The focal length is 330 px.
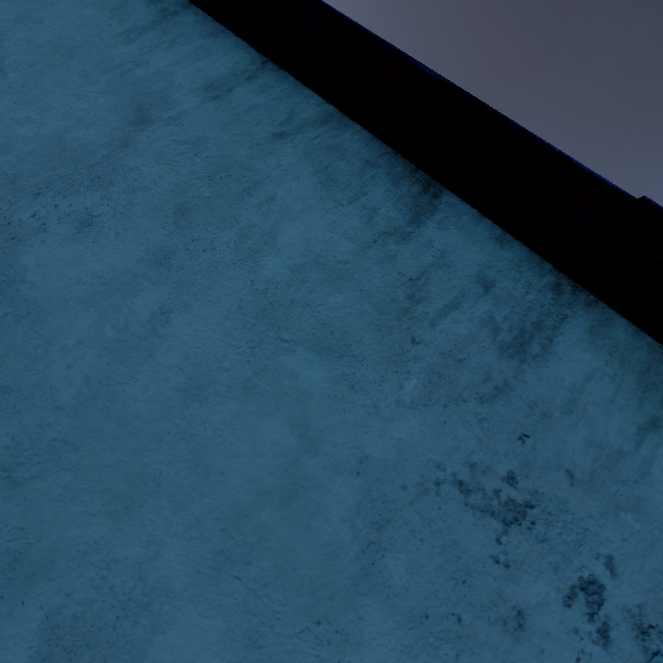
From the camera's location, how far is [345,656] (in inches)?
23.4

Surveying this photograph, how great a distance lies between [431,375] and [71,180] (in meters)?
1.14

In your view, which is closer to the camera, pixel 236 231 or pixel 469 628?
pixel 469 628

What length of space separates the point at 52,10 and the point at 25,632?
6.28 ft

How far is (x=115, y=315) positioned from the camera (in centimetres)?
81

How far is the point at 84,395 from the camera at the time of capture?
743 millimetres

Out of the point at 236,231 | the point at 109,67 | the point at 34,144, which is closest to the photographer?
the point at 236,231

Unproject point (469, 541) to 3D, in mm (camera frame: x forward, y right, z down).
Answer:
(666, 278, 421)

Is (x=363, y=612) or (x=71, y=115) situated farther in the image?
(x=71, y=115)

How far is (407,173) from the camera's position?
1008 mm

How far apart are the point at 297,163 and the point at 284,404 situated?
0.73 m

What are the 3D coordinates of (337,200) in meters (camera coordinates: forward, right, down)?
(0.96, 0.02, -0.38)

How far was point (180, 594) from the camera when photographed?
2.03 ft

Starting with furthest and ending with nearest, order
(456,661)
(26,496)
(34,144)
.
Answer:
(34,144)
(26,496)
(456,661)

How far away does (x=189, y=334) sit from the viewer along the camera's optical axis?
803 millimetres

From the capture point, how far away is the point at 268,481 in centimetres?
69

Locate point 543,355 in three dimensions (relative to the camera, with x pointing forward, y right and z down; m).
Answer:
(0.81, 0.52, 0.06)

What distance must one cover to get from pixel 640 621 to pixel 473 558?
321 mm

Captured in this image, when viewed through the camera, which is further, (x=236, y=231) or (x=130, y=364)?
(x=236, y=231)

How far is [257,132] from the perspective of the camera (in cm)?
105

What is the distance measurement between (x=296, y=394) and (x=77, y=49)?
145 centimetres

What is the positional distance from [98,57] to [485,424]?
5.54 ft

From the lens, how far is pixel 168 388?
754 mm
